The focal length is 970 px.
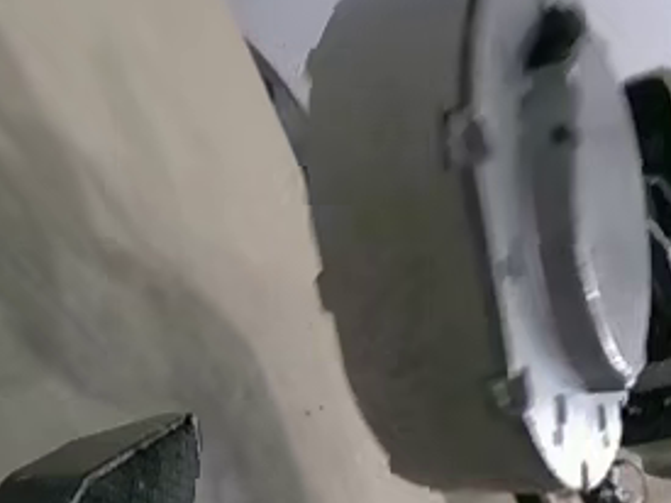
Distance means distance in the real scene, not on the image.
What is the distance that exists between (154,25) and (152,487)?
0.427 m

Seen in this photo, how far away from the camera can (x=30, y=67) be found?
321 mm

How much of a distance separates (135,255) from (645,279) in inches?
7.88

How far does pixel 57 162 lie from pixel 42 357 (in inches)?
3.32

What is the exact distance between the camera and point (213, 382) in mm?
341

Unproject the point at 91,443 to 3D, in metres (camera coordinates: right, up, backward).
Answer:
(-0.022, -0.018, -0.088)

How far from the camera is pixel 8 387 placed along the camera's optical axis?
0.221m

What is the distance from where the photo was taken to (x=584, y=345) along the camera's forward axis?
134mm

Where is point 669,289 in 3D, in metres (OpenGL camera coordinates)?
(0.081, -0.009, -0.225)

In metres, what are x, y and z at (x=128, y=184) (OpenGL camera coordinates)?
(-0.073, 0.023, -0.354)

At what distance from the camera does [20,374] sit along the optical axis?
0.228 meters

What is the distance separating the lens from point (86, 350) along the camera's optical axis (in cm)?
26.5

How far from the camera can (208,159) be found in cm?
46.8

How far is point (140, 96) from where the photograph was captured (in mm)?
414

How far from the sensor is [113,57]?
0.405m

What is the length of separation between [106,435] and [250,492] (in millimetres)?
243
